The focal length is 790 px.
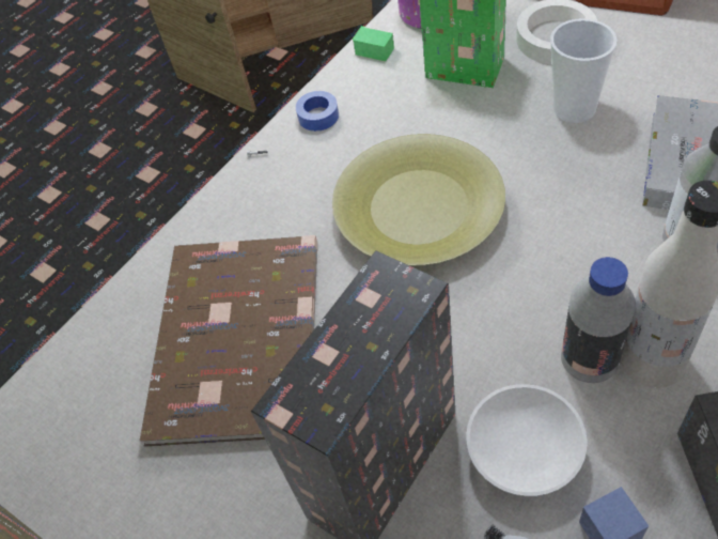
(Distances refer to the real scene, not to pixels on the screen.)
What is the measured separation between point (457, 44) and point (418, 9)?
0.121m

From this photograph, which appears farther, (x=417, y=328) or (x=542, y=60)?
(x=542, y=60)

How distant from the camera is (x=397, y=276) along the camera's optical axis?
0.564 m

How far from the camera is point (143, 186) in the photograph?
2220 millimetres

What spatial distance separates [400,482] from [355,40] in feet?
1.966

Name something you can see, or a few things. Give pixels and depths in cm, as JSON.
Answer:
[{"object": "box", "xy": [364, 399], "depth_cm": 51.0}, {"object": "bottle", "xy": [677, 290], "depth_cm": 59.9}, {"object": "plate", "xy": [419, 198], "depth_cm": 87.7}, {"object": "cup", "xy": [576, 73], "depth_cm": 85.4}]

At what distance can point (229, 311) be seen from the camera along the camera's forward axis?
80.7 centimetres

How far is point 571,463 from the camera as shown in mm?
668

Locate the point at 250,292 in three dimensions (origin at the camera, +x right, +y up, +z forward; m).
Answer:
(-0.111, -0.024, 0.818)

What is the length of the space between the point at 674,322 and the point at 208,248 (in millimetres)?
480

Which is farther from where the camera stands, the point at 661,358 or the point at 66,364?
the point at 66,364

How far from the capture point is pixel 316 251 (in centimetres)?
85.0

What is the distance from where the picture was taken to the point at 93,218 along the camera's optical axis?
2.171m

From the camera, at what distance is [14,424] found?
776 mm

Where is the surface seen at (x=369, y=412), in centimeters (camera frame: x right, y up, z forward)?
(0.7, -9.4, 52.1)

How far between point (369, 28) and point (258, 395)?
0.529 meters

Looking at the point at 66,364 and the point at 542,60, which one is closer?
the point at 66,364

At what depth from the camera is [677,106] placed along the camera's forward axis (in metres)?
0.880
